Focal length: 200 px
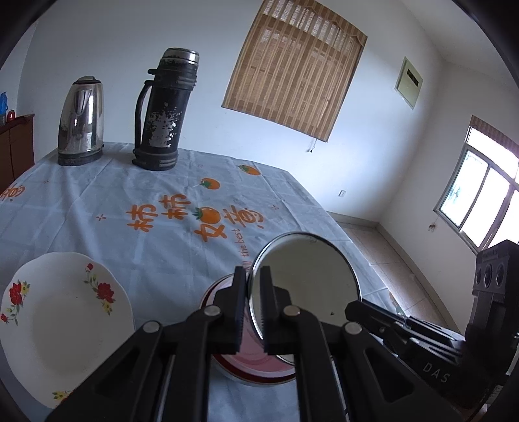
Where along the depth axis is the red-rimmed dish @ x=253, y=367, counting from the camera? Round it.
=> 13 cm
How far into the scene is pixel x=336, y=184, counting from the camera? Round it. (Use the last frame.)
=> 232 cm
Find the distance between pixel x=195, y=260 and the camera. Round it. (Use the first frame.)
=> 28 cm
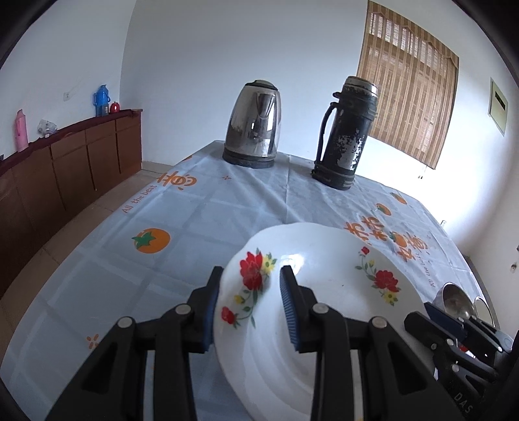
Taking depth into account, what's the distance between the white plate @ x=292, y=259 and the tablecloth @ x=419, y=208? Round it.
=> 81 cm
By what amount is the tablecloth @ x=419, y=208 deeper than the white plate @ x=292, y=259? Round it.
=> 46 cm
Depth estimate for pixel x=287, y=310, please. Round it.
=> 9 cm
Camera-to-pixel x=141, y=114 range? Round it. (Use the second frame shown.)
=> 179 cm
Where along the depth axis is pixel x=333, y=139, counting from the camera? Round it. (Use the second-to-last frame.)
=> 195 cm
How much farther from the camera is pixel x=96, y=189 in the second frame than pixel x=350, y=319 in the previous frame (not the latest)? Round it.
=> 138 cm
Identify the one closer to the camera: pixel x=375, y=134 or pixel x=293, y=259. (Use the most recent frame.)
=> pixel x=293, y=259
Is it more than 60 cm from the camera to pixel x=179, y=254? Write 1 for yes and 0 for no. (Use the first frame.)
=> 0
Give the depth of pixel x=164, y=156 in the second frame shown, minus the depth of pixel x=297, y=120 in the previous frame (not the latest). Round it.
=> 31 cm
